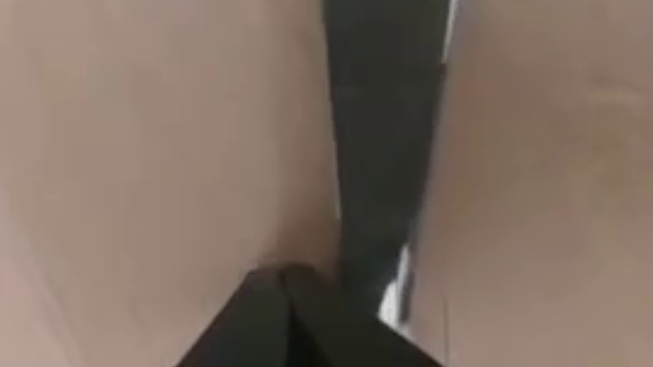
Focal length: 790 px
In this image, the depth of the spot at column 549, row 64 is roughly 92 mm.
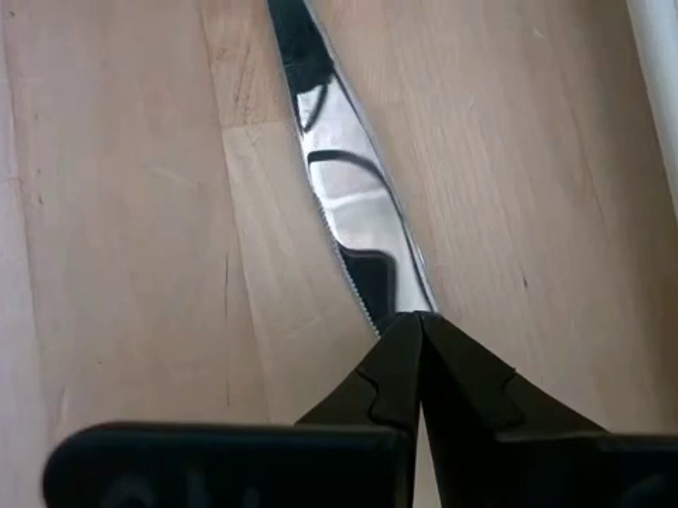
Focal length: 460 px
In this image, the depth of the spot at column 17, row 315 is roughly 88 mm.
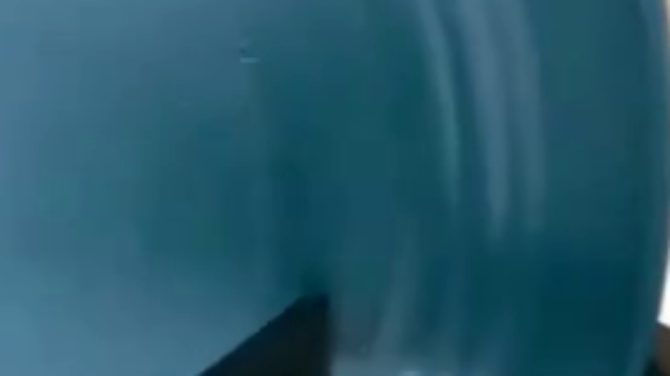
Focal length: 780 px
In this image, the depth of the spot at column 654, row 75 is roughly 73 mm.
